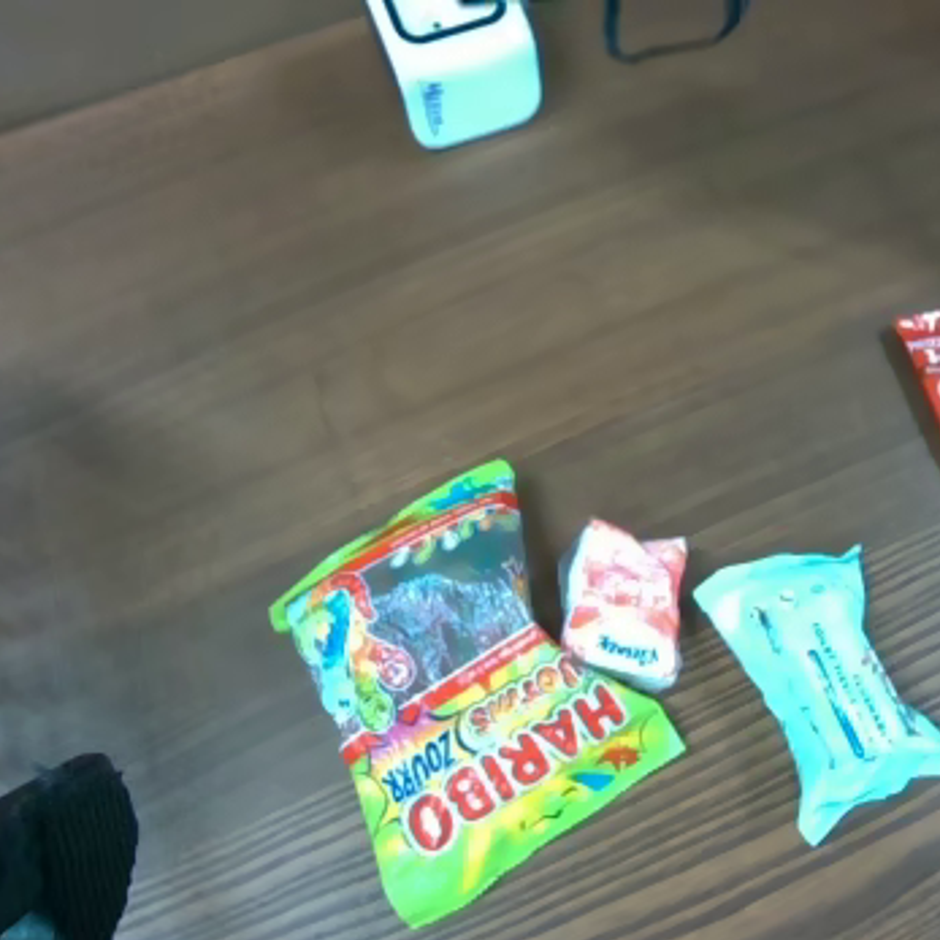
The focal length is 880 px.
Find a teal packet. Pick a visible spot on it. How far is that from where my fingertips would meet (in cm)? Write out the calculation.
Where the fingertips would meet: pixel (565, 800), depth ≈ 9.5 cm
Teal packet: pixel (784, 600), depth ≈ 40.3 cm
Forward = object depth - fingertip depth = 40.3 - 9.5 = 30.8 cm
Right of the fingertips ≈ 9.7 cm
Down from the fingertips ≈ 1.7 cm
Total distance = sqrt(forward^2 + right^2 + down^2) = sqrt(30.8^2 + 9.7^2 + 1.7^2) = 32.3 cm
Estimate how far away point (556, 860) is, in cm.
39.0
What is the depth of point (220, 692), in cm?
42.6
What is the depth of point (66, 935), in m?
0.08
